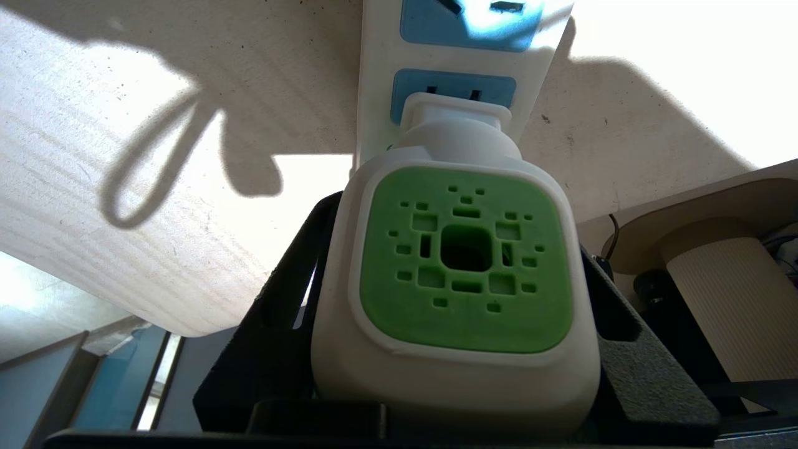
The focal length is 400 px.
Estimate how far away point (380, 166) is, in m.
0.09
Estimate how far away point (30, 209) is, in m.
0.22
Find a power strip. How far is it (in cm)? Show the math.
Position in the image: (464, 48)
Edges: (360, 83), (541, 83)
Span in the image = 541 - 360 = 181 px
True span ≈ 6.2 cm
Depth = focal length · true span / span in the image = 400 · 6.2 / 181 = 13.7 cm
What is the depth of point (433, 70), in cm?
13.3
